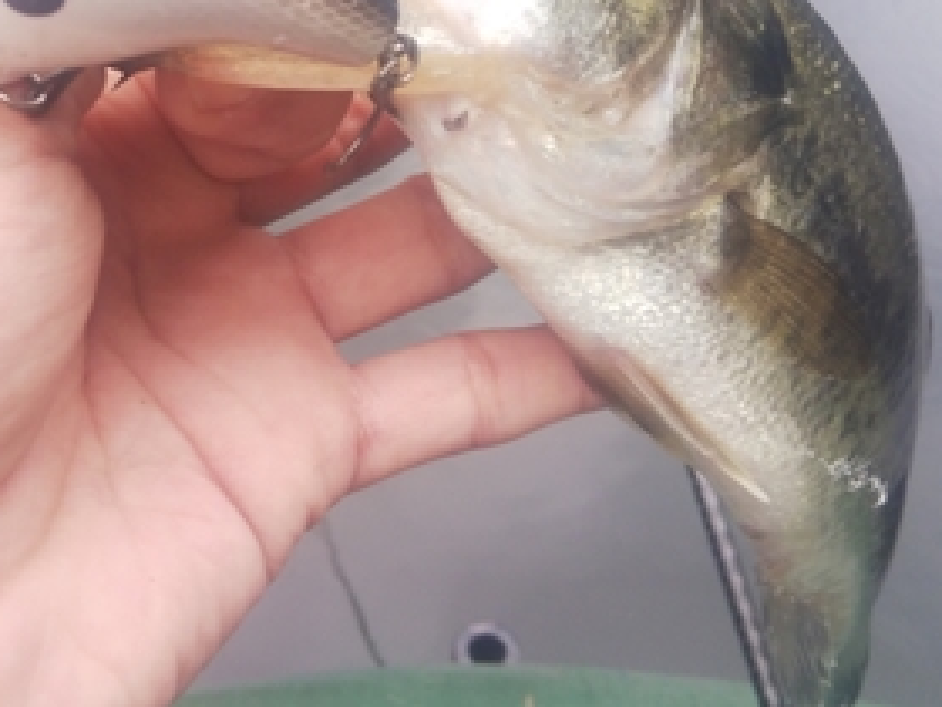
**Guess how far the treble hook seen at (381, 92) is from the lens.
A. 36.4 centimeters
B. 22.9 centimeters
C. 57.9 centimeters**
B

